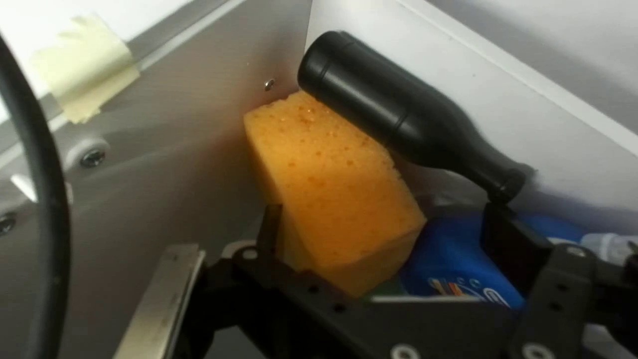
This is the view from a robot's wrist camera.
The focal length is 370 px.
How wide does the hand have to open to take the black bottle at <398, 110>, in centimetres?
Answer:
3.3 cm
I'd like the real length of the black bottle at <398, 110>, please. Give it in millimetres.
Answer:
113 mm
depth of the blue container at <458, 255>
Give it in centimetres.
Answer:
16.5 cm
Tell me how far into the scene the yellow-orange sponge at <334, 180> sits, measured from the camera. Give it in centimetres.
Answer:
17.0 cm
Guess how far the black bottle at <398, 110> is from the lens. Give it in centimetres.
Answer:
16.2 cm
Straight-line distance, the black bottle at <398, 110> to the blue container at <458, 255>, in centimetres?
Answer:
7.0 cm
